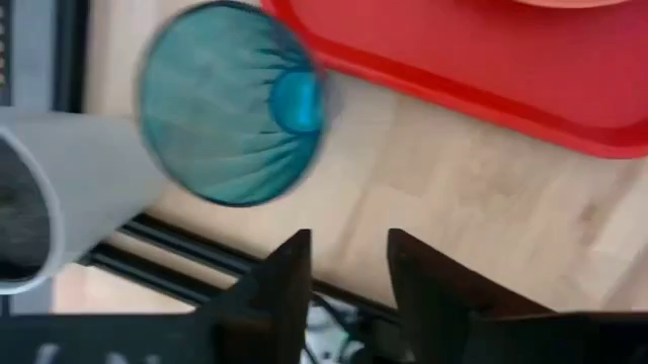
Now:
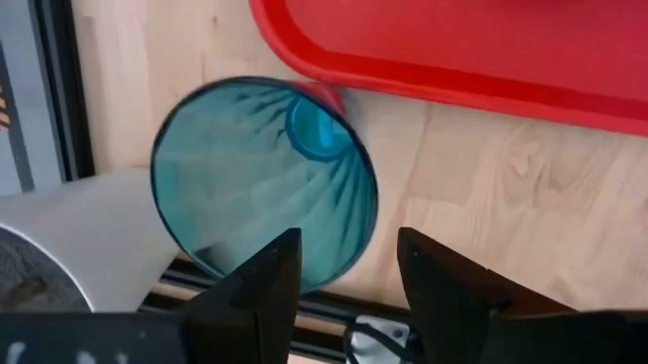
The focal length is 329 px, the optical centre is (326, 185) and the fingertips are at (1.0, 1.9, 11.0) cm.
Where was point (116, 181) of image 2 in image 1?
[104, 123]
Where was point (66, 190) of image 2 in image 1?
[53, 116]
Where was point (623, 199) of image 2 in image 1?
[559, 212]
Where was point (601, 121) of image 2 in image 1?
[558, 137]
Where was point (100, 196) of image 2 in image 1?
[86, 129]
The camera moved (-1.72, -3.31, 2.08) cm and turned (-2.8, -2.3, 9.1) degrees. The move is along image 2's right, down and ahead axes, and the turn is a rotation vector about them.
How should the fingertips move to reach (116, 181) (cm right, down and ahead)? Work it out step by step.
Same point in image 1: (104, 123)
Lens distortion: small
With the camera's turn undone = (104, 123) rotated by (2.8, 2.3, -9.1) degrees = (113, 142)
Disparity in y = 142 - 181 = -39 px
Pixels from centre = 142 - 185 = -43 px
Depth = (focal length * move down - pixels from centre * move ahead) / disparity = (329 * (-3.31) - (-43) * 2.08) / (-39) = (-1088.99 - (-89.44)) / (-39) = -999.55 / (-39) = 25.6 cm
Right of the camera ~ -16.5 cm
Down from the camera ~ -0.3 cm
From the fingertips = (right, down, depth) - fingertips = (-16.5, -0.3, 25.6) - (1.0, 1.9, 11.0) = (-17.5, -2.2, 14.6) cm
Between the fingers? no
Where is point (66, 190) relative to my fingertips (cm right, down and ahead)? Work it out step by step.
Same point in image 1: (53, 116)
Lens distortion: small
With the camera's turn undone = (53, 116) rotated by (2.8, 2.3, -9.1) degrees = (64, 144)
Disparity in y = 144 - 190 = -46 px
Pixels from centre = 144 - 185 = -41 px
Depth = (focal length * move down - pixels from centre * move ahead) / disparity = (329 * (-3.31) - (-41) * 2.08) / (-46) = (-1088.99 - (-85.28)) / (-46) = -1003.71 / (-46) = 21.8 cm
Right of the camera ~ -17.5 cm
Down from the camera ~ 0.4 cm
From the fingertips = (right, down, depth) - fingertips = (-17.5, 0.4, 21.8) - (1.0, 1.9, 11.0) = (-18.5, -1.5, 10.8) cm
Between the fingers? no
